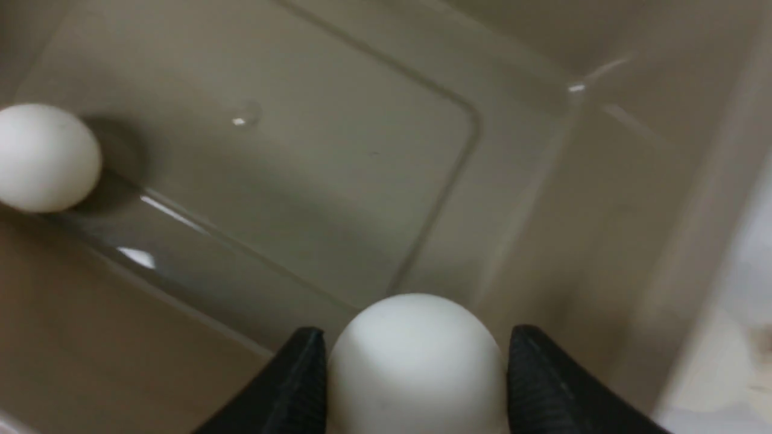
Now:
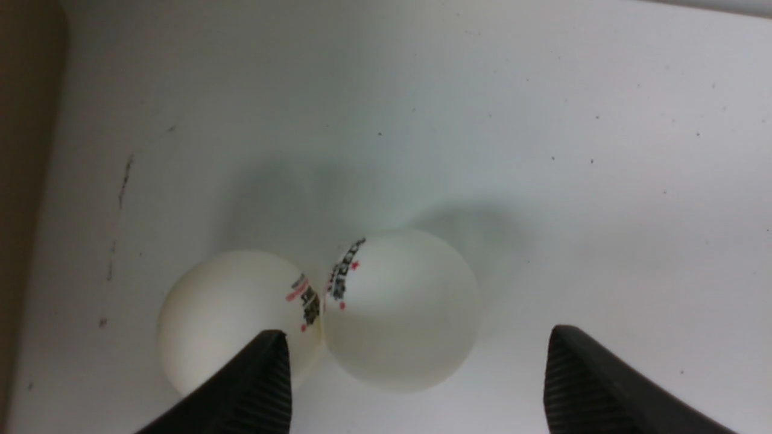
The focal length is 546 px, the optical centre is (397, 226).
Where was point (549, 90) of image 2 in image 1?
out of view
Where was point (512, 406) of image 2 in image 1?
out of view
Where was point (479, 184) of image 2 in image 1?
out of view
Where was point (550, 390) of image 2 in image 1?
on the gripper
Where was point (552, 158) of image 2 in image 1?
out of view
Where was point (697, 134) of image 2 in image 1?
out of view
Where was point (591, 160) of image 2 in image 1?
out of view
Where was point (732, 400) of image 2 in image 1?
out of view
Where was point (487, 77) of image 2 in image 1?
out of view
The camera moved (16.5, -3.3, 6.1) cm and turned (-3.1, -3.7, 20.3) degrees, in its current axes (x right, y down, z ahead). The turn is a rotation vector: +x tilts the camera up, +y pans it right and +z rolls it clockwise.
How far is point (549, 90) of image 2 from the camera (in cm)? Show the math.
Same point in image 1: out of view, so can't triangulate
Depth by eye ≈ 15.9 cm
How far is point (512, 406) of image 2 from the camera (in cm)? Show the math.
Same point in image 1: out of view, so can't triangulate
Depth by eye ≈ 15.8 cm
